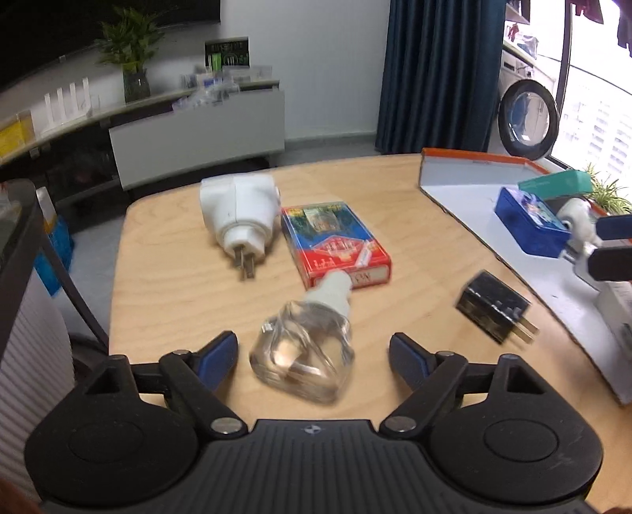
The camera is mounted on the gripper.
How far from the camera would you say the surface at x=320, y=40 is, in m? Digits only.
1.176
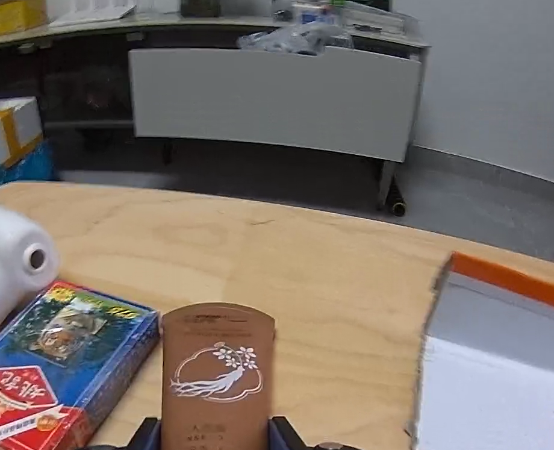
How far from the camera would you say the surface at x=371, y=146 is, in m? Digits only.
0.978
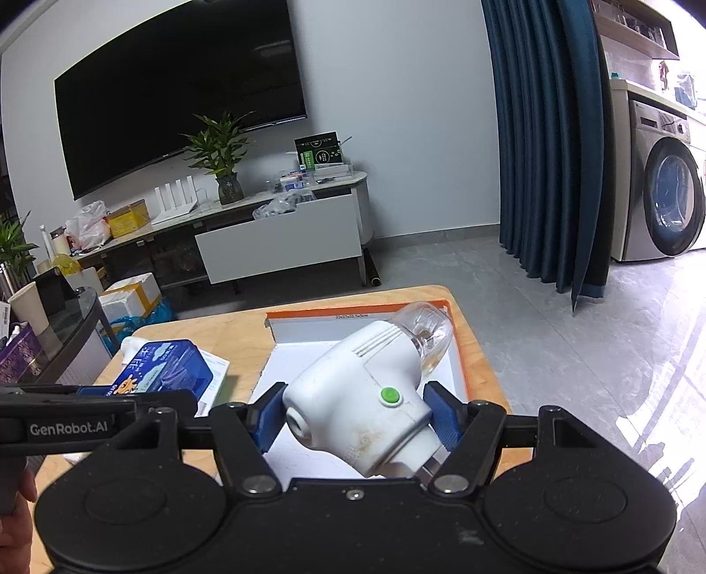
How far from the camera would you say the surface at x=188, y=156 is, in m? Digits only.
1.334
